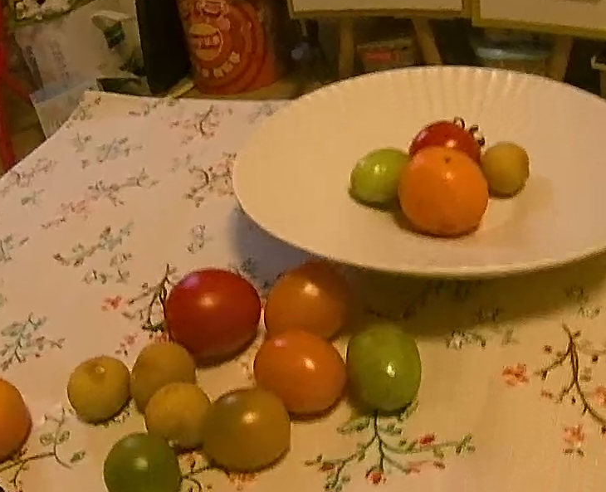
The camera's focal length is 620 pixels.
So how far away from us is point <434, 23> in this picture in mm? Answer: 1178 millimetres from the camera.
Depth reading at point <69, 29> in mm? Answer: 1483 millimetres or so.
From point <434, 23>, how far is point <526, 487> in mm? Answer: Looks like 1150 millimetres.
